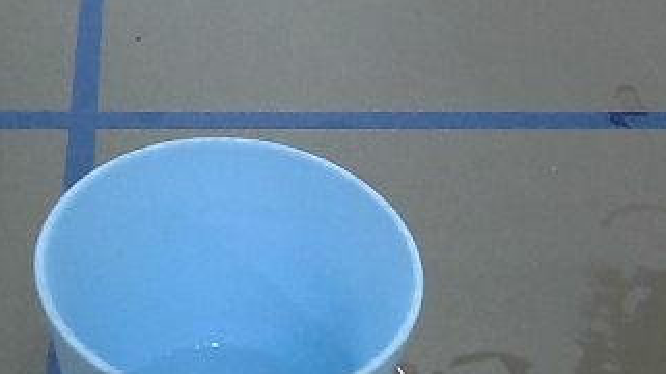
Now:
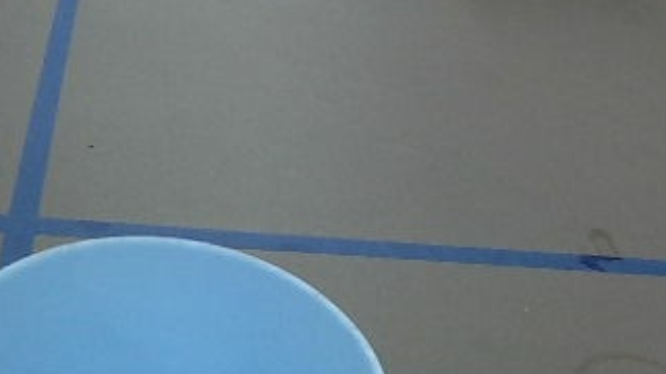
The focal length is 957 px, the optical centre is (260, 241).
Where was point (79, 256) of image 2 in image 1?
[151, 158]
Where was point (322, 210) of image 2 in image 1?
[360, 86]
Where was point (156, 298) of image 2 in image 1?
[219, 188]
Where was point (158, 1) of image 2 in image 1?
out of view
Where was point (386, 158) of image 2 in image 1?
[420, 29]
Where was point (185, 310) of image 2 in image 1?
[244, 197]
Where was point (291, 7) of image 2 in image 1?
out of view
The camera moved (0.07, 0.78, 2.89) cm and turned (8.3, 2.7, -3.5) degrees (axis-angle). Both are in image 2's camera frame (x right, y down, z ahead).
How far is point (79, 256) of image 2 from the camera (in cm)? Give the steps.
Match in image 1: (151, 158)
Lens distortion: small
With the camera's turn undone = (151, 158) rotated by (-8.3, -2.7, 3.5) degrees = (106, 289)
Disparity in y = 289 - 256 = 33 px
Pixels from centre = 289 - 241 = 48 px
Depth = (focal length * move down - pixels from centre * move ahead) / disparity = (957 * 0.78 - 48 * 2.89) / 33 = (746.46 - 138.72) / 33 = 607.74 / 33 = 18.4 cm
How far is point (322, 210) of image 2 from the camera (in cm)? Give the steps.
Match in image 1: (360, 86)
Lens distortion: small
With the camera's turn undone = (360, 86) rotated by (-8.3, -2.7, 3.5) degrees = (319, 231)
Disparity in y = 231 - 210 = 21 px
Pixels from centre = 231 - 241 = -10 px
Depth = (focal length * move down - pixels from centre * move ahead) / disparity = (957 * 0.78 - (-10) * 2.89) / 21 = (746.46 - (-28.9)) / 21 = 775.36 / 21 = 36.9 cm
